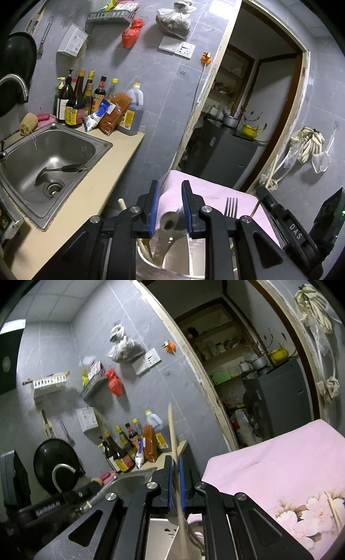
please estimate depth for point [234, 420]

~148.2 centimeters.

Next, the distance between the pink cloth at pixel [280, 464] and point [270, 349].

~154.2 centimeters.

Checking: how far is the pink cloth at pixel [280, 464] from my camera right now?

~23.8 centimeters.

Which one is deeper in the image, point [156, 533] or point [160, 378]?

Point [160, 378].

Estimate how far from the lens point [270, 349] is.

~104.7 centimeters.

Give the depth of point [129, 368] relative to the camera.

~72.8 centimeters.

